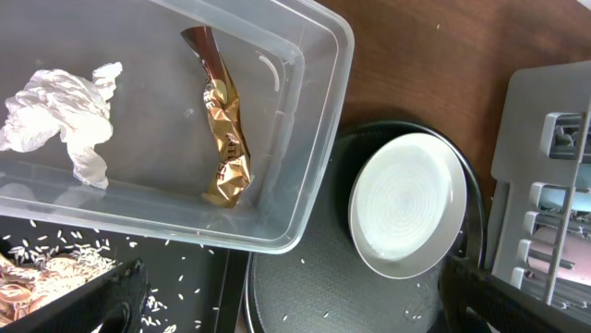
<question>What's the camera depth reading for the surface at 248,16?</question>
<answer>0.276 m.</answer>
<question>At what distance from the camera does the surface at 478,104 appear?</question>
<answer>0.441 m.</answer>
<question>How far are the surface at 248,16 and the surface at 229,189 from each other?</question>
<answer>0.161 m.</answer>
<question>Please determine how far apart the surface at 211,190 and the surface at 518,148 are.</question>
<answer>0.433 m.</answer>
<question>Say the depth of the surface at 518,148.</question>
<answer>0.432 m.</answer>
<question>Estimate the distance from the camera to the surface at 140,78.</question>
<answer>0.268 m.</answer>
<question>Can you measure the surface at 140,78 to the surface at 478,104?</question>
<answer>0.446 m.</answer>
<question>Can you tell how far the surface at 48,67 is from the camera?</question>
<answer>0.242 m.</answer>
